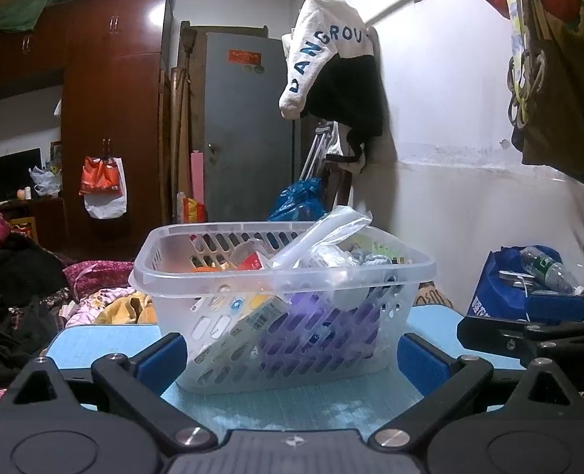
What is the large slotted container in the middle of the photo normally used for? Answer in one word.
Storage
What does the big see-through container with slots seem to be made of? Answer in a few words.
Clear plastic
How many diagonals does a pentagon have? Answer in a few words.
Five diagonals
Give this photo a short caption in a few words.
Filled basket in a cluttered room
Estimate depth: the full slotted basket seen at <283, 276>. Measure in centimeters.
25.7 centimeters
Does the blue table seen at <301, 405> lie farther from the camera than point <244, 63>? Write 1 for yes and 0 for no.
0
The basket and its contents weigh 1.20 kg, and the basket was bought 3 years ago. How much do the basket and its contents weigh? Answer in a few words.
1.20 kg
